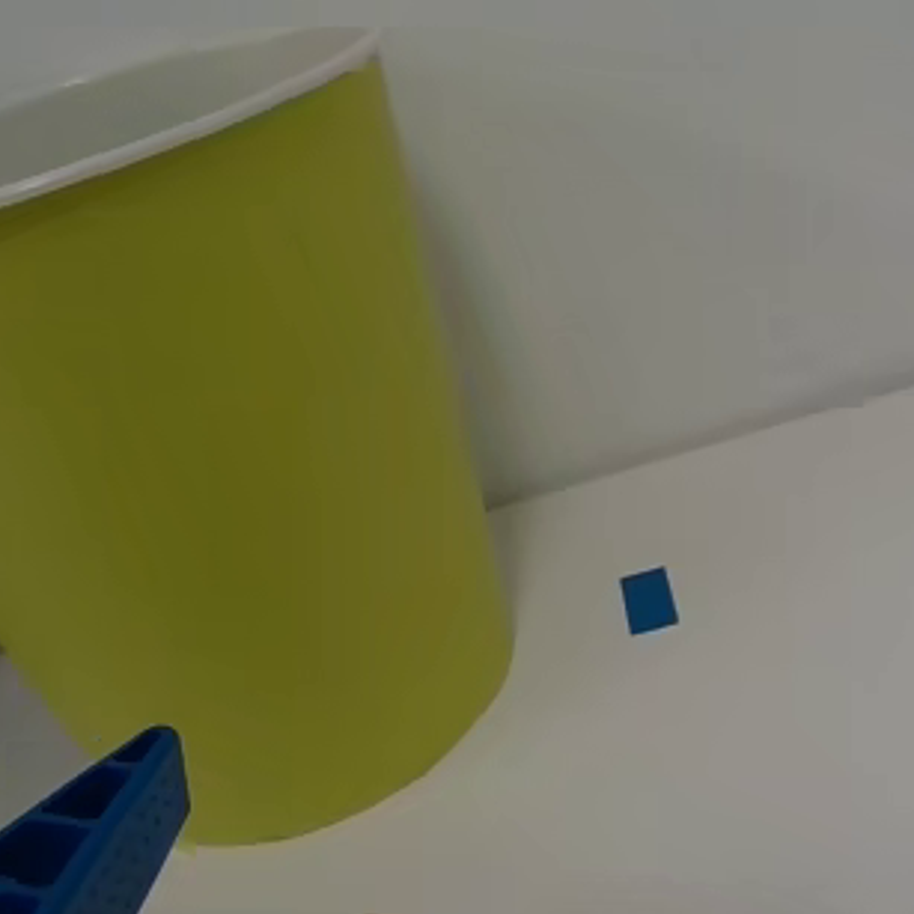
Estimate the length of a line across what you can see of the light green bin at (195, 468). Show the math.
Real size ≈ 28.6 cm
Opposite edges: (100, 76), (270, 840)
Apparent size = √((270 - 100)² + (840 - 76)²) = 783 px
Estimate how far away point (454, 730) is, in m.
0.41
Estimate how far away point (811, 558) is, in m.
0.46
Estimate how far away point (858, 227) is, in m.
0.52
